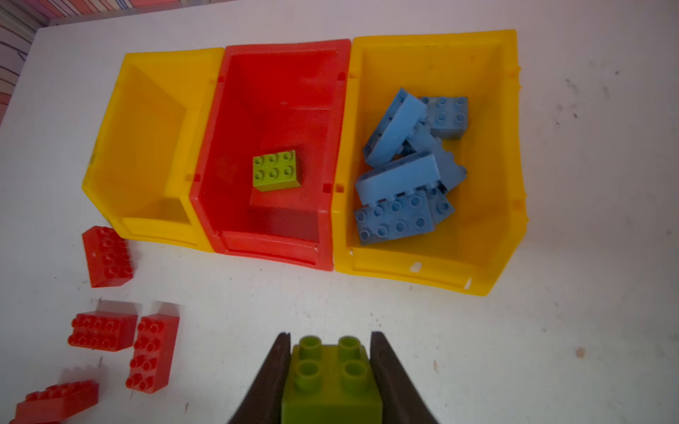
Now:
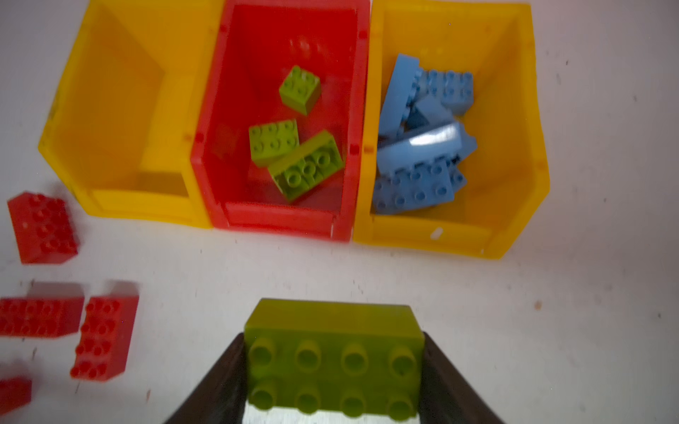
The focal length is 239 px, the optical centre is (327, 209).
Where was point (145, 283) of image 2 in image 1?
[184, 306]
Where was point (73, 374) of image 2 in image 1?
[128, 385]
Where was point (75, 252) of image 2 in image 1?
[131, 276]
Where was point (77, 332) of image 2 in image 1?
[132, 348]
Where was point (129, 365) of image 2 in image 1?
[171, 380]
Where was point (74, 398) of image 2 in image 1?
[130, 404]
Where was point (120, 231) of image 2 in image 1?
[164, 259]
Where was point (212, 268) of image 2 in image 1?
[239, 294]
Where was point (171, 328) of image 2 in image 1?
[205, 348]
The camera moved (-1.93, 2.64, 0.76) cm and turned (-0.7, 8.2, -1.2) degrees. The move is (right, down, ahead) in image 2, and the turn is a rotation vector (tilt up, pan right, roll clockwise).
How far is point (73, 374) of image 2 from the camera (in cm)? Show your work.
Match in image 1: (128, 385)
Lens distortion: small, but non-square pixels can throw off triangulation
Depth by eye ~ 20.3 cm
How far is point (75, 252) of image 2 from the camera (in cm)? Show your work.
Match in image 1: (131, 276)
Lens distortion: small
Without the rotation = (131, 276) rotated by (0.7, -8.2, 1.2) degrees = (65, 277)
Disparity in y = 277 - 252 = 25 px
Pixels from centre = 277 - 209 = 68 px
Depth = (focal length * move down - pixels from centre * move ahead) / disparity = (239 * 2.64 - 68 * 0.76) / 25 = (630.96 - 51.68) / 25 = 579.28 / 25 = 23.2 cm
